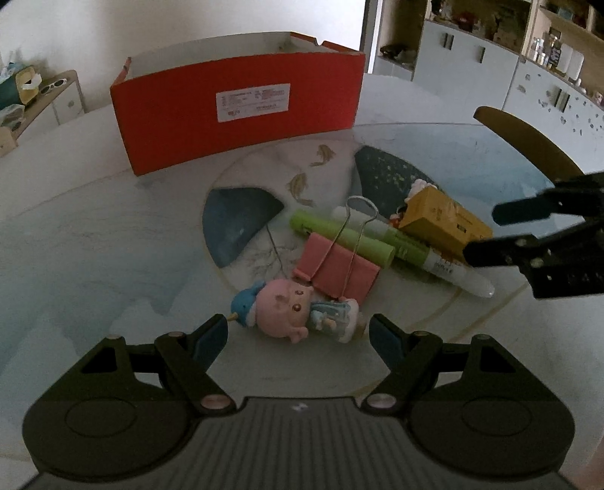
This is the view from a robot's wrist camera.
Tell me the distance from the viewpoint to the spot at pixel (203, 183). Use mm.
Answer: Approximately 251 mm.
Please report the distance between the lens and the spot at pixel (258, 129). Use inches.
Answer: That's 11.2 in.
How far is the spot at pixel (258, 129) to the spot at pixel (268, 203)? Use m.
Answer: Approximately 0.106 m.
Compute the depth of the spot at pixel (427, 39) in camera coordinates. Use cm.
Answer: The depth is 170.8 cm.
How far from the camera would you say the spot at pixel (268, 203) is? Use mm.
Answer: Somewhere near 235 mm.
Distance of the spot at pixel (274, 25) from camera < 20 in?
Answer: no
